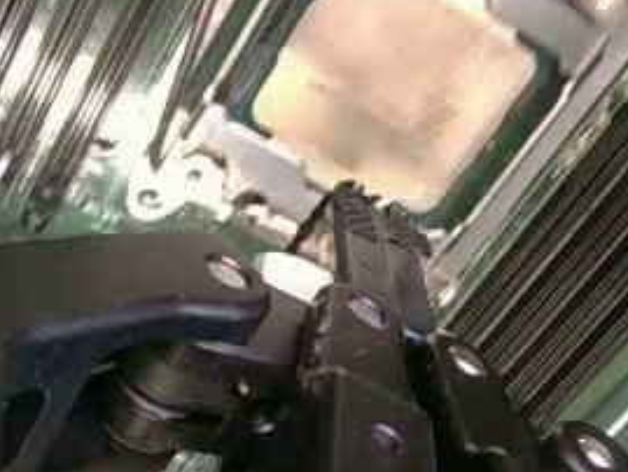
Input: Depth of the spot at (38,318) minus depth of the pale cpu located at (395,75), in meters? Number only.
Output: -0.088
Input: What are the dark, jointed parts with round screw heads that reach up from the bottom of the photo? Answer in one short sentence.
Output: They are the fingers and linkages of the robot's gripper.
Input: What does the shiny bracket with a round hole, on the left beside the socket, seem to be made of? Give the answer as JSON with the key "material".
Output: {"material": "metal"}
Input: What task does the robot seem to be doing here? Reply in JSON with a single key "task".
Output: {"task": "working on a computer's motherboard, at the processor socket"}
